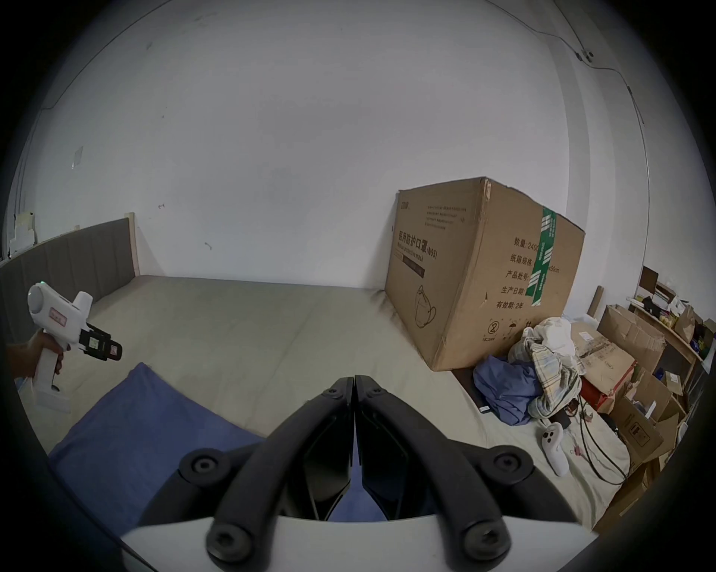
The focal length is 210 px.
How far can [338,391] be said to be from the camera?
3.47 inches

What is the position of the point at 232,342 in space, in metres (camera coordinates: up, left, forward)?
(-0.157, 0.352, 0.515)

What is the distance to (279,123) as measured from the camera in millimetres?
741

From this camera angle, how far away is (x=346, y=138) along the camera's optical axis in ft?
2.662

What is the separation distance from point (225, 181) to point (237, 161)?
0.112 m

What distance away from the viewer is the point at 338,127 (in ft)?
2.581

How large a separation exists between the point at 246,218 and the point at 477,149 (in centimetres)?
124.9

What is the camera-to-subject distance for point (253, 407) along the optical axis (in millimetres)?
342

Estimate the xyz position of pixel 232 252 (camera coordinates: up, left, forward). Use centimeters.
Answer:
(16.9, 62.4, 92.7)

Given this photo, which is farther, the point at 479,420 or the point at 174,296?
the point at 174,296

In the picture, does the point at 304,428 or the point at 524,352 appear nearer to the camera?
the point at 304,428

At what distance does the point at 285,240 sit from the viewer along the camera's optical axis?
3.117ft

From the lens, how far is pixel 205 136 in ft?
2.261

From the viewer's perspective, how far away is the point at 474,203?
396 mm

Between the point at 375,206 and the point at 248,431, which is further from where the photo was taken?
the point at 375,206

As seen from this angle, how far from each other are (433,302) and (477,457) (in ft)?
1.816

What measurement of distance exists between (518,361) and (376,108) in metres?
1.138

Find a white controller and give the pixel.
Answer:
(554, 453)
